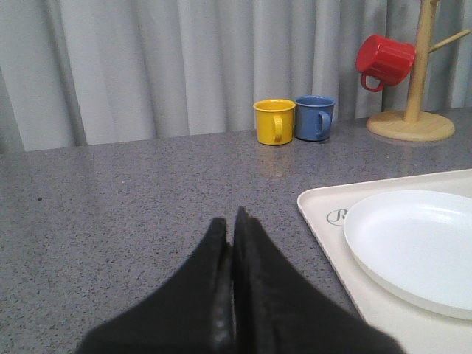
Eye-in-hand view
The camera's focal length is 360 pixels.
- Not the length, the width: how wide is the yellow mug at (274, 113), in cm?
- 6.5 centimetres.
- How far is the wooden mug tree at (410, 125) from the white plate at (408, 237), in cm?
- 36.2 centimetres.
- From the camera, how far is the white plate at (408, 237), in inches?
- 15.3 inches.
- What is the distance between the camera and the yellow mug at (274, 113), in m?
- 0.627 metres.
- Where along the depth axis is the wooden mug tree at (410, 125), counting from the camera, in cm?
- 68.5 centimetres.
